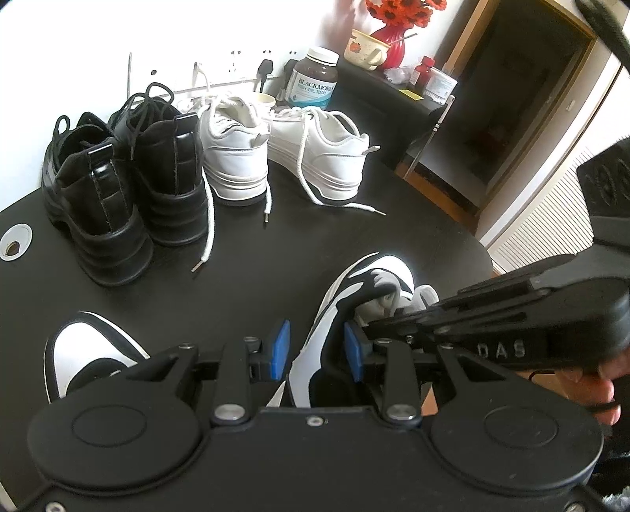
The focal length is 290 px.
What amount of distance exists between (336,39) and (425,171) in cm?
206.3

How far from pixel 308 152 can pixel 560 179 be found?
171.5 cm

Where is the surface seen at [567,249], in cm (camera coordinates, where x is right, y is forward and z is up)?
(160.1, 135.5, 3.8)

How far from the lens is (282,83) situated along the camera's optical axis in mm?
622

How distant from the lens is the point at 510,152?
232.7 centimetres

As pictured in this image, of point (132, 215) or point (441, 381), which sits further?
point (132, 215)

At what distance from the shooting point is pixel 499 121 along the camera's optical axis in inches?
88.49

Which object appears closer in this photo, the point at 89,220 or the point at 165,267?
the point at 89,220

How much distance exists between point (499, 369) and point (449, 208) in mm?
2486

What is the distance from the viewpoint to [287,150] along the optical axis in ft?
1.406

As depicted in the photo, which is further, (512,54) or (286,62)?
(512,54)

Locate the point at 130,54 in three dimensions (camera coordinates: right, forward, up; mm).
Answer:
(-279, 298, 304)

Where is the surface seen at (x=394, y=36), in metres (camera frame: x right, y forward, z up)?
(0.208, 0.594, 0.575)

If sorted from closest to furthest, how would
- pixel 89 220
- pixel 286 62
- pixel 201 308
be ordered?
pixel 89 220, pixel 201 308, pixel 286 62

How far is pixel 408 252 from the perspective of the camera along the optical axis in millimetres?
456

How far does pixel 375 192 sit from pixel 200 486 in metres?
0.537

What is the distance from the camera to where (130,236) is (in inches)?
9.72

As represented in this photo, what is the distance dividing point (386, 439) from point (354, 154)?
400 millimetres

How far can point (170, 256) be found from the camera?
309 millimetres

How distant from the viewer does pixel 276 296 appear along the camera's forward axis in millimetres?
327

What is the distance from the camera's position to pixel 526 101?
1.937 m

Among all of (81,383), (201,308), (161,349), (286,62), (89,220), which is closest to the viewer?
(81,383)

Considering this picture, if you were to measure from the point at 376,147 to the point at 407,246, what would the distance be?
0.548 ft
